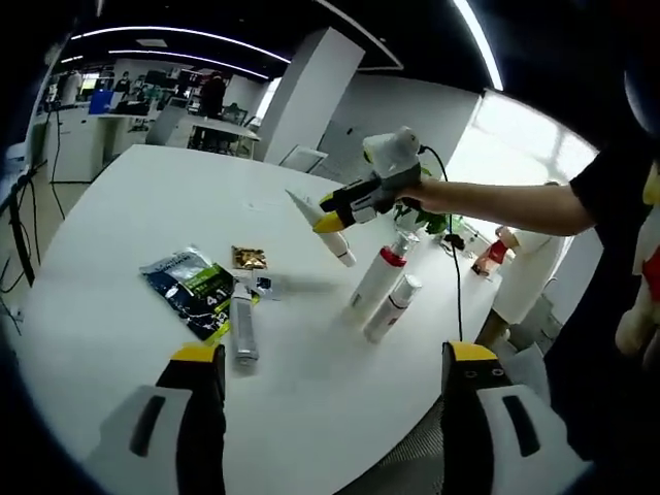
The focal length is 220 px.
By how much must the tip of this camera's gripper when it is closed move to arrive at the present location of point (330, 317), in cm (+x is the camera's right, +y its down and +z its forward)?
(-0.5, 6.4, 21.8)

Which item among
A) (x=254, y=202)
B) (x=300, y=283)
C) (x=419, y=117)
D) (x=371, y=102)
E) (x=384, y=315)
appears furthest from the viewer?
(x=371, y=102)

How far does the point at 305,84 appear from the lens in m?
2.269

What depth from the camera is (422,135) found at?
8.256 feet

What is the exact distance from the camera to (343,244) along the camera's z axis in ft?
1.225

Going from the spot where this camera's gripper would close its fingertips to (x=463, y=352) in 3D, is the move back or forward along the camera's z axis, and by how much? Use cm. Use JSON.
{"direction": "back", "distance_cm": 3.7}

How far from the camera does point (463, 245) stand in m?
1.439

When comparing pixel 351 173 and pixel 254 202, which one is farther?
pixel 351 173

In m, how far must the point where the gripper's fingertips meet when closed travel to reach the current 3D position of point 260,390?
0.148

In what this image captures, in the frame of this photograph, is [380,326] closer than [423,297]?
Yes

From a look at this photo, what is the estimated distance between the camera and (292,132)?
266.0cm

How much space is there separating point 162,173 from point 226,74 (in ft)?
20.870

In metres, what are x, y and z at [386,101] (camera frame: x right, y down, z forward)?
(0.816, -2.317, 2.858)

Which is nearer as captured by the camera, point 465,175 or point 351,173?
point 465,175

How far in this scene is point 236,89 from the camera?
4.670 m

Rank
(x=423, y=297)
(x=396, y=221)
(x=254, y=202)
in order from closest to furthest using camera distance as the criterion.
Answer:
(x=423, y=297) → (x=254, y=202) → (x=396, y=221)

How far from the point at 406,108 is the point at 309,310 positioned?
131.23 inches

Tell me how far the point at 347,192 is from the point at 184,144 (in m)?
2.174

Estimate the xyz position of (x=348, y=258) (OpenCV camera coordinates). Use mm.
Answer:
(23, 21, 393)

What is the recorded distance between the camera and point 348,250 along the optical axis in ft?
1.258

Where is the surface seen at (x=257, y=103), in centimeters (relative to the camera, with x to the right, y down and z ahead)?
(-228.9, -421.5, 512.6)

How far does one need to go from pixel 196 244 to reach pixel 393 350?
38.9cm

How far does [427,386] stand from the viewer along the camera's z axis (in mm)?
279

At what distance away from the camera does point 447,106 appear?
2221mm

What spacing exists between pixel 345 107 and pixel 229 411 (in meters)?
4.244

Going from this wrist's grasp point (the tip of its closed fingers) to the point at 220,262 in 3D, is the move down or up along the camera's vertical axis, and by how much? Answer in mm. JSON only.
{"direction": "up", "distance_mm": 24}

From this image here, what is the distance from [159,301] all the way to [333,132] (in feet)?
13.128
